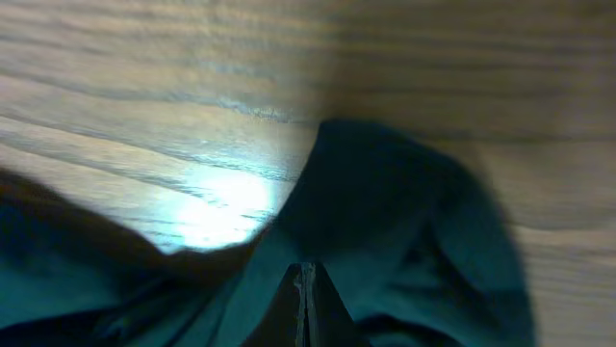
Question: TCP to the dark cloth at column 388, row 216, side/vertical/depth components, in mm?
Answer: 35 millimeters to the right, then 0 millimeters up, then 40 millimeters forward

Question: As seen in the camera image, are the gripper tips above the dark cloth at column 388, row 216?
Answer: no

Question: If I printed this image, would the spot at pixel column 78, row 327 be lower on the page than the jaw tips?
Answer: yes

